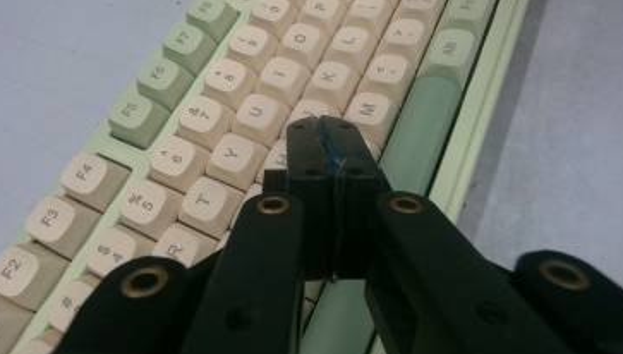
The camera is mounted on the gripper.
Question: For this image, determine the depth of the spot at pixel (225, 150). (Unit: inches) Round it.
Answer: 5

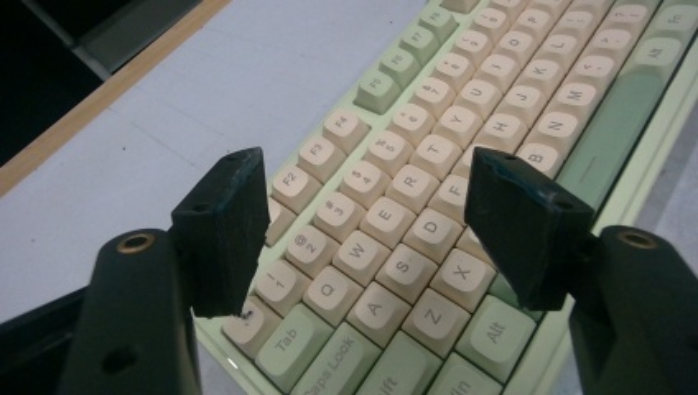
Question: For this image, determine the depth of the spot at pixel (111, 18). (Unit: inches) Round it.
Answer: 53

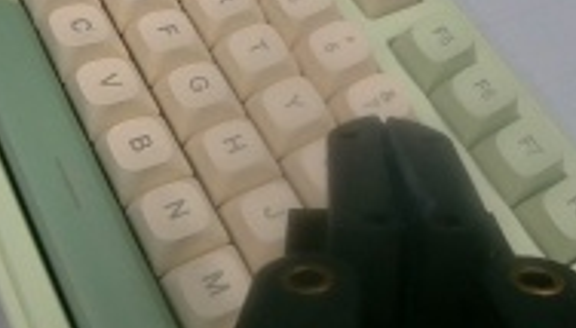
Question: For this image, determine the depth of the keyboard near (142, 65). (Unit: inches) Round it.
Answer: 7

